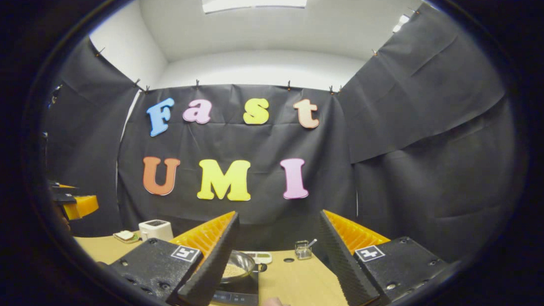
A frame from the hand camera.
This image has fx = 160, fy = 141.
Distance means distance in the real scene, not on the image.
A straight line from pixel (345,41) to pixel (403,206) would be 269.8 centimetres long.
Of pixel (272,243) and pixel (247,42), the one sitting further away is pixel (247,42).
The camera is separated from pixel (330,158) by 103.7 centimetres.
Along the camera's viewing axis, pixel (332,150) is 105.4 centimetres out.
